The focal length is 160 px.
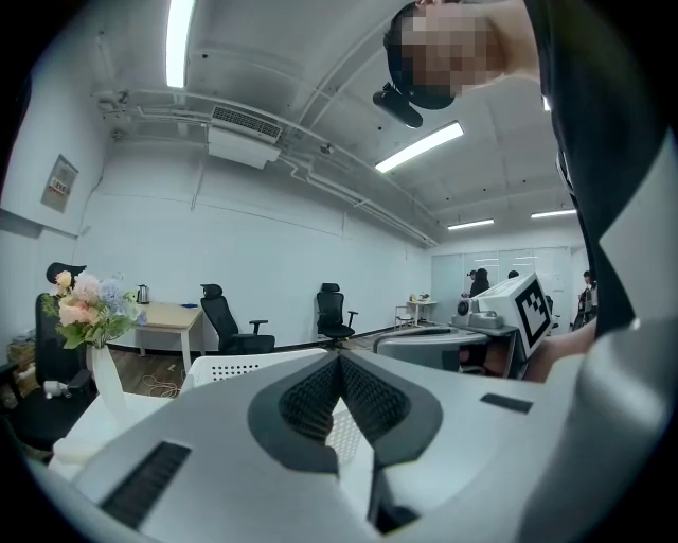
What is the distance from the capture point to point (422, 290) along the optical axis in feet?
16.862

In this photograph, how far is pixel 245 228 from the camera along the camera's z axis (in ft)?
7.109

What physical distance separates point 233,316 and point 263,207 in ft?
5.715

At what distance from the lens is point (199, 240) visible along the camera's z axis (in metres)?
1.784

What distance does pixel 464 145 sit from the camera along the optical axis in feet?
6.387

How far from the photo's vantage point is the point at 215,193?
187.9 cm

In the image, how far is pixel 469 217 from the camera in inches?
160.49

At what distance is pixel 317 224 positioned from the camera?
2888 millimetres

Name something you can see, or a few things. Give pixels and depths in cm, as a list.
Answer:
- perforated basket (245, 367): 35.9 cm

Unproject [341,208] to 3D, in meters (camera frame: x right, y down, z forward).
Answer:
(0.064, -1.334, 3.228)

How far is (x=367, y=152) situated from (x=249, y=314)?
3.471 metres

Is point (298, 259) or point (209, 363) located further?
point (298, 259)

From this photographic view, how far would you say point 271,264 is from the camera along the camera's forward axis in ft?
7.903

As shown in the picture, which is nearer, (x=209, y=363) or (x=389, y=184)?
(x=209, y=363)

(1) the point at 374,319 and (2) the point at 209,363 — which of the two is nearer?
(2) the point at 209,363

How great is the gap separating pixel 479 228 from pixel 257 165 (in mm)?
5942

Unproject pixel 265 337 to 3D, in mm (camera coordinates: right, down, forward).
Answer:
(-904, 817, 1795)

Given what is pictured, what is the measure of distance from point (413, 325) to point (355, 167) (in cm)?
434.0
